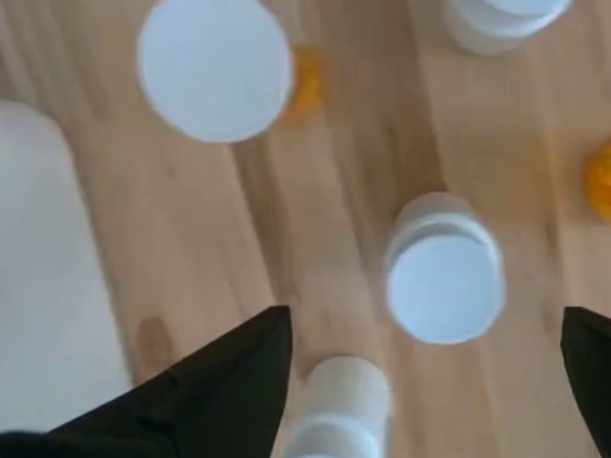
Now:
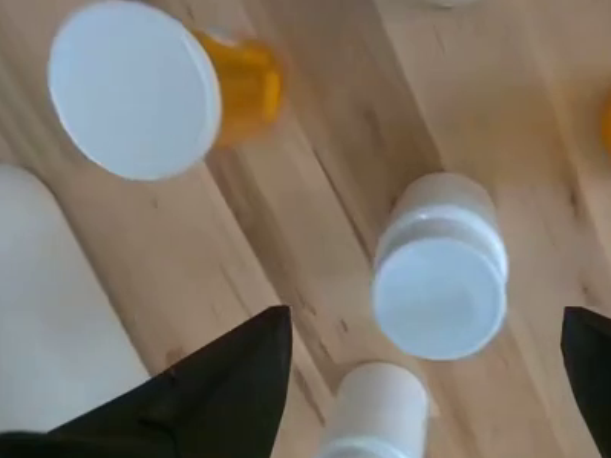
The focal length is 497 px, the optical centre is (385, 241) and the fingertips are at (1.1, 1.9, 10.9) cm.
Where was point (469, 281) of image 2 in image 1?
[479, 278]
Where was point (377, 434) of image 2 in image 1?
[348, 414]
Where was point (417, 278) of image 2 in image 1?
[434, 269]
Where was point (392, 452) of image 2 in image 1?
[361, 430]
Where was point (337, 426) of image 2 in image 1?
[311, 404]
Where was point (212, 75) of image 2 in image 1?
[289, 64]
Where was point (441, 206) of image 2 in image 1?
[455, 215]
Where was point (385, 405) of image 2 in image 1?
[356, 392]
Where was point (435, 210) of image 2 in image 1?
[450, 218]
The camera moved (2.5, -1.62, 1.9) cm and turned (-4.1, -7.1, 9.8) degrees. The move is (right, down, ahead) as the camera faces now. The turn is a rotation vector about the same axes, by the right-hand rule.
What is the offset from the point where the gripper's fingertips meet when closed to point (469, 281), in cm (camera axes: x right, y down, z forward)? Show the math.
Same point in image 1: (479, 278)
Lens distortion: small
Without the rotation = (479, 278) rotated by (4.1, 7.1, -9.8) degrees = (546, 221)
Disparity in x = 546 - 469 = 77 px
Pixels from centre = 546 - 385 = 161 px
Depth = (focal length · move right - pixels from centre · move ahead) / disparity = (497 · 2.5 - 161 · 1.9) / 77 = (1242.5 - 305.9) / 77 = 936.6 / 77 = 12.2 cm
Right of the camera = (x - centre x) · depth / focal length = (469 - 385) · 12.2 / 497 = 2.1 cm
Down from the camera = (y - centre y) · depth / focal length = (281 - 241) · 12.2 / 497 = 1.0 cm
Offset = (right, down, depth) - fingertips = (2.1, 1.0, 12.2) - (1.1, 1.9, 10.9) = (1.0, -0.9, 1.3) cm
Between the fingers? maybe
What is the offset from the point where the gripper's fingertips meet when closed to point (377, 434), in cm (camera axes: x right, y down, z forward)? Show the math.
Same point in image 1: (348, 414)
Lens distortion: small
Without the rotation = (348, 414) rotated by (4.1, 7.1, -9.8) degrees = (436, 374)
Disparity in y = 374 - 434 = -60 px
Pixels from centre = 374 - 241 = 133 px
Depth = (focal length · move down - pixels from centre · move ahead) / disparity = (497 · (-1.62) - 133 · 1.9) / (-60) = (-805.14 - 252.7) / (-60) = -1057.84 / (-60) = 17.6 cm
Right of the camera = (x - centre x) · depth / focal length = (377 - 385) · 17.6 / 497 = -0.3 cm
Down from the camera = (y - centre y) · depth / focal length = (434 - 241) · 17.6 / 497 = 6.8 cm
Offset = (right, down, depth) - fingertips = (-0.3, 6.8, 17.6) - (1.1, 1.9, 10.9) = (-1.4, 4.9, 6.7) cm
Between the fingers? no
